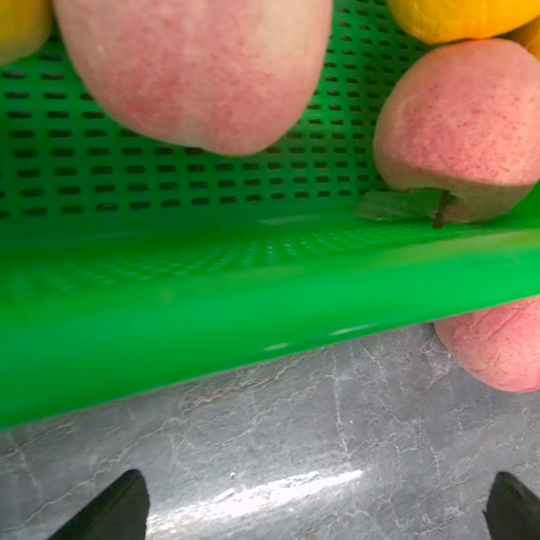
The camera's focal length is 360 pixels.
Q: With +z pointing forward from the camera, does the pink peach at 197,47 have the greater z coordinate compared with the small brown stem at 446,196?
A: No.
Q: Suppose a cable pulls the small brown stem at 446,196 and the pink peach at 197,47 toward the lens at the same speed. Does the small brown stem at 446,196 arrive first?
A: No.
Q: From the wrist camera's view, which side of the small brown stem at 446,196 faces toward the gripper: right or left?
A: Left.
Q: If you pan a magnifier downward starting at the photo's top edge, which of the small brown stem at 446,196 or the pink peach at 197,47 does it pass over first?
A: The pink peach.
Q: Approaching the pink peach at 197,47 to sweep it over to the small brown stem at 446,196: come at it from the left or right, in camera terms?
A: Left.
